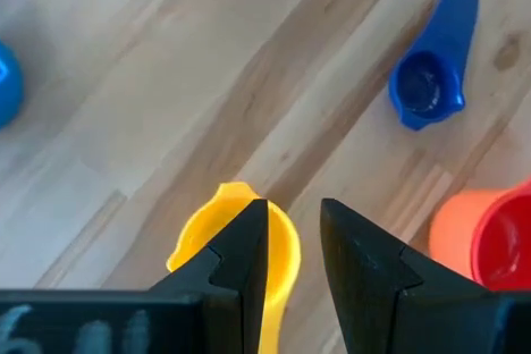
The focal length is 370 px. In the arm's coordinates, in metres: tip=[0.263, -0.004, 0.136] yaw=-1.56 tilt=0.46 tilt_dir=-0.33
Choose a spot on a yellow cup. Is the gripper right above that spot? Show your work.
Yellow cup: pixel (233, 196)
Where the gripper would land: (245, 198)
Error right in the picture ≈ -0.012 m
Error up in the picture ≈ 0.003 m
Picture right, in the arm's axes = (cos(yaw), sin(yaw)) = (cos(-1.56), sin(-1.56)) = (0.011, -1.000)
Picture up, in the arm's axes = (-sin(yaw), cos(yaw)) = (1.000, 0.011)
Move = error right × picture right + error up × picture up = -0.012 × (0.011, -1.000) + 0.003 × (1.000, 0.011) = (0.003, 0.012) m
New position = tip + move = (0.263, -0.004) + (0.003, 0.012) = (0.266, 0.008) m
Distance to move = √(0.003² + 0.012²) = 0.012 m
Lined up (within 0.02 m)? 0.012 < 0.02, so yes
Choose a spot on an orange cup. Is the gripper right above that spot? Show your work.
Orange cup: pixel (507, 238)
Where the gripper would land: (245, 198)
Error right in the picture ≈ 0.194 m
Error up in the picture ≈ -0.032 m
Picture right, in the arm's axes = (cos(yaw), sin(yaw)) = (cos(-1.56), sin(-1.56)) = (0.011, -1.000)
Picture up, in the arm's axes = (-sin(yaw), cos(yaw)) = (1.000, 0.011)
Move = error right × picture right + error up × picture up = 0.194 × (0.011, -1.000) + (-0.032) × (1.000, 0.011) = (-0.030, -0.194) m
New position = tip + move = (0.263, -0.004) + (-0.030, -0.194) = (0.233, -0.198) m
Distance to move = √((-0.030)² + (-0.194)²) = 0.196 m
Lined up (within 0.02 m)? 0.196 ≥ 0.02, so no
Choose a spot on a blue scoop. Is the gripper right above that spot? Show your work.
Blue scoop: pixel (427, 75)
Where the gripper would land: (245, 198)
Error right in the picture ≈ 0.134 m
Error up in the picture ≈ 0.090 m
Picture right, in the arm's axes = (cos(yaw), sin(yaw)) = (cos(-1.56), sin(-1.56)) = (0.011, -1.000)
Picture up, in the arm's axes = (-sin(yaw), cos(yaw)) = (1.000, 0.011)
Move = error right × picture right + error up × picture up = 0.134 × (0.011, -1.000) + 0.090 × (1.000, 0.011) = (0.091, -0.133) m
New position = tip + move = (0.263, -0.004) + (0.091, -0.133) = (0.354, -0.137) m
Distance to move = √(0.091² + (-0.133)²) = 0.161 m
Lined up (within 0.02 m)? 0.161 ≥ 0.02, so no
